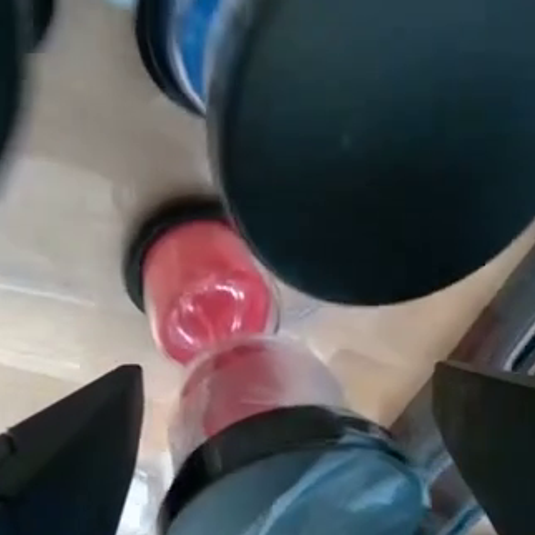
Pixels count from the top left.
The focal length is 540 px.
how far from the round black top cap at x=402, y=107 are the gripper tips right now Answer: 2.5 in
